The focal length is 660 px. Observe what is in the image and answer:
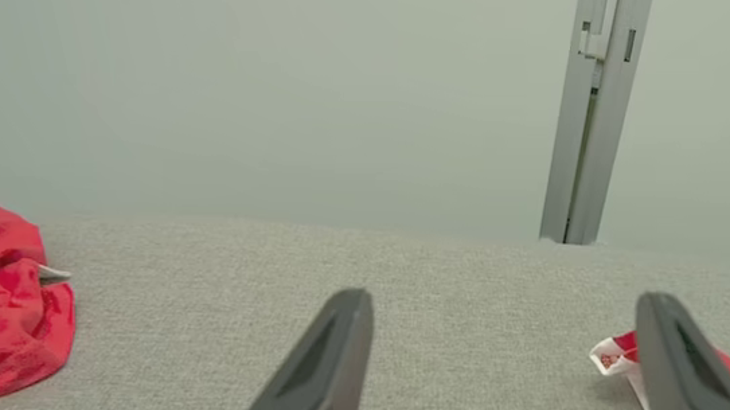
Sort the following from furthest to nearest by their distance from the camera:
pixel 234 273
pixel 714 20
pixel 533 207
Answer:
pixel 533 207
pixel 714 20
pixel 234 273

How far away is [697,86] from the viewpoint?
0.717m

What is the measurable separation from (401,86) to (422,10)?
85 mm

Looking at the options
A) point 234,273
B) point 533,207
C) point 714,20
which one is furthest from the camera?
point 533,207

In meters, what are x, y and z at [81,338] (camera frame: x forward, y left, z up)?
(0.354, 0.142, -0.068)

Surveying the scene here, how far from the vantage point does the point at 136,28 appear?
775mm

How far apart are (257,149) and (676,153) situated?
499 mm

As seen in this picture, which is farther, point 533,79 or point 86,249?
point 533,79

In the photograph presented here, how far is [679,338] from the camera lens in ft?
0.286

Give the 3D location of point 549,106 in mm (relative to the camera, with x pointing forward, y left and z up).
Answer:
(746, -213, 115)

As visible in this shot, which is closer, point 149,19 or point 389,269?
point 389,269

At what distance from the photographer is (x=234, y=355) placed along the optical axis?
1.108ft

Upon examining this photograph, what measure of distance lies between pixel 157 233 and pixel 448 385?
25.3 centimetres

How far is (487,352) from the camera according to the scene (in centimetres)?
34.0

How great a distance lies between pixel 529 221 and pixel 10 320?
23.57 inches

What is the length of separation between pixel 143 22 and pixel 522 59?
0.411 meters

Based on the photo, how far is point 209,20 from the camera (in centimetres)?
76.2

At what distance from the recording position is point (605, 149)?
75.8 centimetres

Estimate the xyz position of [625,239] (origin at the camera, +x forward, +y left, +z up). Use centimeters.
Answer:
(79.3, -33.2, -4.1)

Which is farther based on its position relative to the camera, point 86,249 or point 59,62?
point 59,62

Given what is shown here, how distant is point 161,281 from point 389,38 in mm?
429

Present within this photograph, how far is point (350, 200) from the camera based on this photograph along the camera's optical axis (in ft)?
2.685

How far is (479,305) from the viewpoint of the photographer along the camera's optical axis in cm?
38.4
